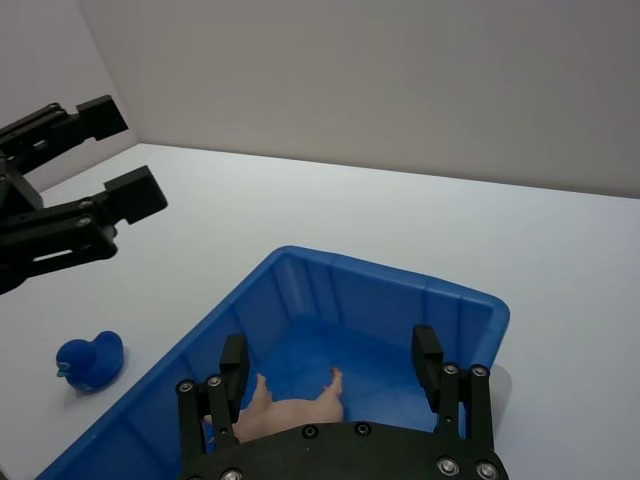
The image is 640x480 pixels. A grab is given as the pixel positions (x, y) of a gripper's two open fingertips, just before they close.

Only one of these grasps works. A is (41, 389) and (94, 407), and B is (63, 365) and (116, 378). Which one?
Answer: B

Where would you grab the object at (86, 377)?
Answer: [[71, 397], [124, 327]]

